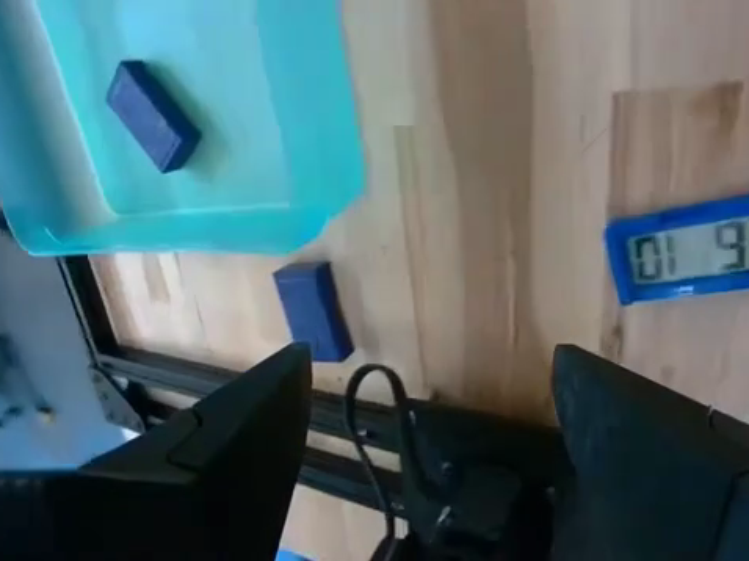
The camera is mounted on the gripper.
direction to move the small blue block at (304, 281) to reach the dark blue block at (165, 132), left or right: left
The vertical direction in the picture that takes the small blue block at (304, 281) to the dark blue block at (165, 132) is up.
